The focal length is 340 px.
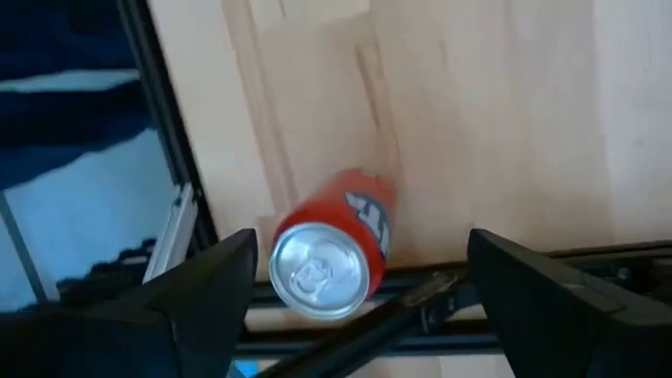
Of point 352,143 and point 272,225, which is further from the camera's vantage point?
point 272,225

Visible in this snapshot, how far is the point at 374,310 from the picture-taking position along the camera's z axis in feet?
0.761

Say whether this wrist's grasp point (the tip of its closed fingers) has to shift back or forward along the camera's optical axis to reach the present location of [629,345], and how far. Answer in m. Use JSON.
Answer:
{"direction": "back", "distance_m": 0.053}

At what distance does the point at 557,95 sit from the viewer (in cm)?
23.7

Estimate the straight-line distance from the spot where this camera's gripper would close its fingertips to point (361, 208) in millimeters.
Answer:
83

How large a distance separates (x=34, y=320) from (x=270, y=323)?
1.074 ft

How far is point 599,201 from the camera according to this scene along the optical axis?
245mm

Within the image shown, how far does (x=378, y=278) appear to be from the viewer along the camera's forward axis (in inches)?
7.08

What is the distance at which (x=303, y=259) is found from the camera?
175 millimetres

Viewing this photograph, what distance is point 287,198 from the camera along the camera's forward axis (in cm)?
30.8

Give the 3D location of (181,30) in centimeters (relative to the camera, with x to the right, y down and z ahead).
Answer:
(-13.4, -13.8, 29.7)

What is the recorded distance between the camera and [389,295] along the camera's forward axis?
28.8cm

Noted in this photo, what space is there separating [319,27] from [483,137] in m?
0.151

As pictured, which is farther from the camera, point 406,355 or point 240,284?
point 406,355

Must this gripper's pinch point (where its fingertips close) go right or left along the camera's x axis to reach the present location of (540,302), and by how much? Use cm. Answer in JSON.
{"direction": "right", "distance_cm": 3.6}

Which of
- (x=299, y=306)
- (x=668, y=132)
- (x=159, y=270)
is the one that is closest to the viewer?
(x=299, y=306)

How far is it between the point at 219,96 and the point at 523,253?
280 millimetres

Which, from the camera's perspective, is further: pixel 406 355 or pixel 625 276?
pixel 406 355

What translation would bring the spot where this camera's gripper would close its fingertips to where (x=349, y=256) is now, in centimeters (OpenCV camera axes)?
(-0.3, 1.5, 6.1)

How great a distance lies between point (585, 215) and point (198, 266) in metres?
0.276

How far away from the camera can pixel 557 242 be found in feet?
0.849

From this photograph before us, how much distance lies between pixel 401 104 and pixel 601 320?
22.1 cm

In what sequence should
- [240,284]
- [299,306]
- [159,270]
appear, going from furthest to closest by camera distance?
1. [159,270]
2. [299,306]
3. [240,284]

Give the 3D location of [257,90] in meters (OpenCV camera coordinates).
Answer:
(-0.065, -0.083, 0.291)

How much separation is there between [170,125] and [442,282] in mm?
274

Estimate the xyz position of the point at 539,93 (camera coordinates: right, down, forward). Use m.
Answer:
(0.145, -0.067, 0.239)

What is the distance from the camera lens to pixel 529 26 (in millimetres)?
231
